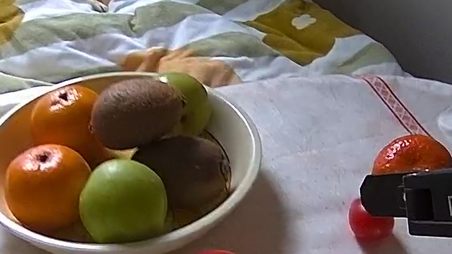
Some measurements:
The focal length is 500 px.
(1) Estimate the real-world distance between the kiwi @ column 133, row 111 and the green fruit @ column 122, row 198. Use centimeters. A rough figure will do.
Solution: 7
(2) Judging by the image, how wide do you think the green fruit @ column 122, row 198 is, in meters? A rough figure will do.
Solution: 0.05
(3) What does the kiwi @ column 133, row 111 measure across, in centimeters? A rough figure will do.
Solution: 4
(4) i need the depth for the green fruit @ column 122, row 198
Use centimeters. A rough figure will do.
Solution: 28
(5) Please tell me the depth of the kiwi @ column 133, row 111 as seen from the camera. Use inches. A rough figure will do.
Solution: 12
